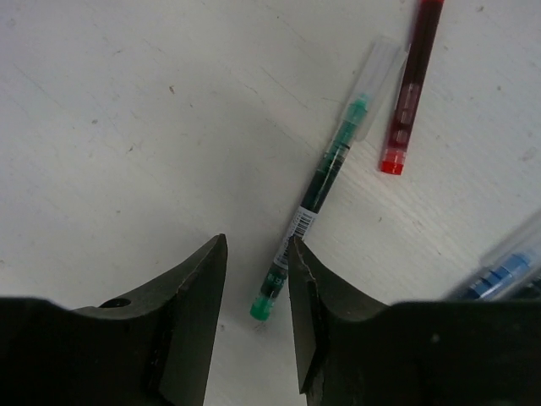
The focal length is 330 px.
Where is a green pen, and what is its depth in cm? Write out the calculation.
Location: (385, 59)
Endpoints: (256, 318), (394, 42)
Apparent size = √((394 − 256)² + (318 − 42)²) = 309 px
Real size ≈ 14.4 cm
Depth = focal length × real size / apparent size = 330 × 14.4 / 309 = 15.4 cm
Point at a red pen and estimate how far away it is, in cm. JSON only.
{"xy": [393, 158], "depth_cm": 14.9}
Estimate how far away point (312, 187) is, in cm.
15.3
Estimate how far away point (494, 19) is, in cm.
14.6
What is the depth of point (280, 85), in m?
0.16
